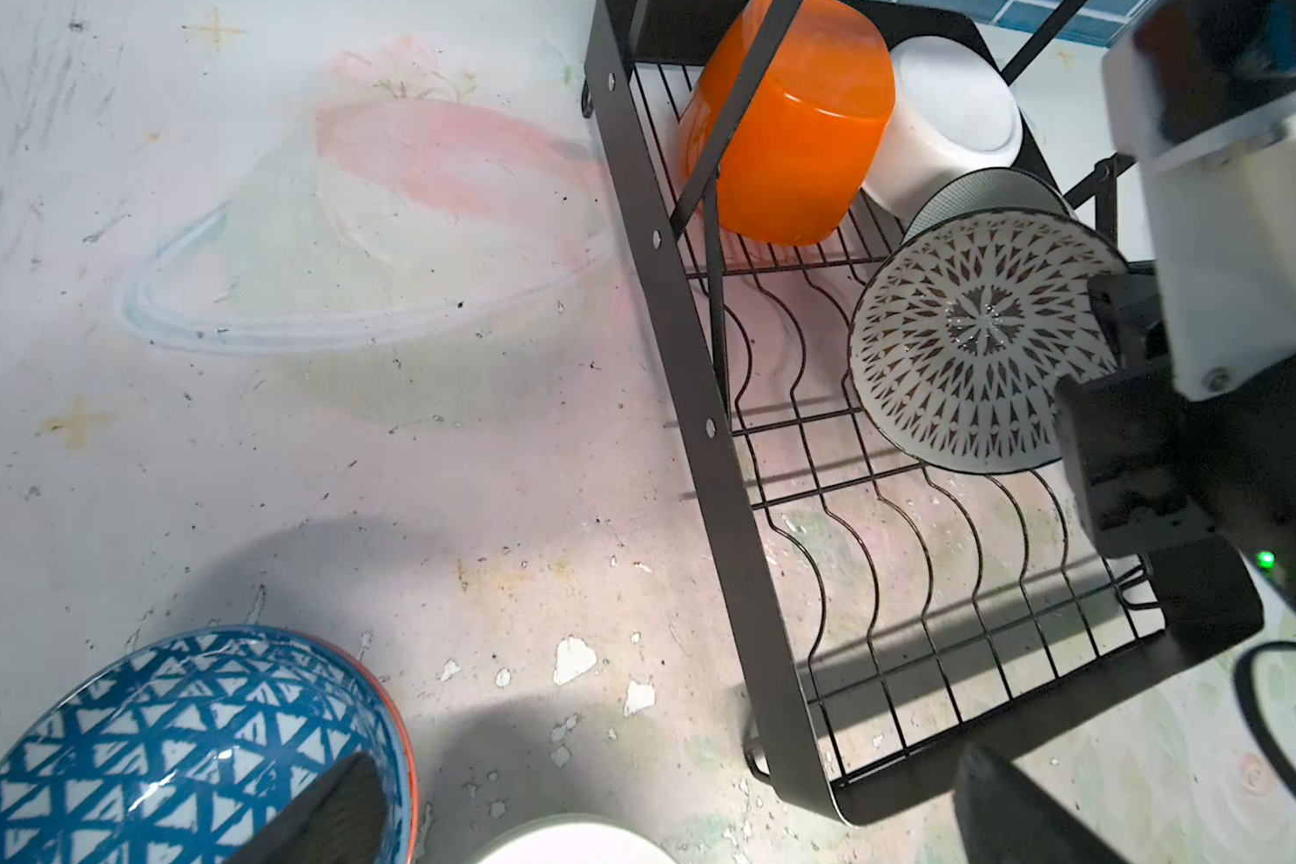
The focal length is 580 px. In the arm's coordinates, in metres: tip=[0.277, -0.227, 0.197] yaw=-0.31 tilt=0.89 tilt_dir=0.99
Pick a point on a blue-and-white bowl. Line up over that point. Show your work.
Blue-and-white bowl: pixel (157, 768)
Spot straight below the gripper: (534, 702)
Offset right in the picture: about -0.128 m
Offset up in the picture: about -0.016 m
Picture right, in the arm's axes = (cos(yaw), sin(yaw)) = (cos(-0.31), sin(-0.31)) = (0.952, -0.305)
Picture up, in the arm's axes = (-sin(yaw), cos(yaw)) = (0.305, 0.952)
Move = offset right * picture right + offset up * picture up = -0.128 * (0.952, -0.305) + (-0.016) * (0.305, 0.952) = (-0.127, 0.024) m
Target = tip + move = (0.277, -0.227) + (-0.127, 0.024) = (0.150, -0.203) m
Length of the move = sqrt((-0.127)^2 + 0.024^2) = 0.129 m
Lined up to begin with (within 0.02 m)? 0.129 >= 0.02, so no
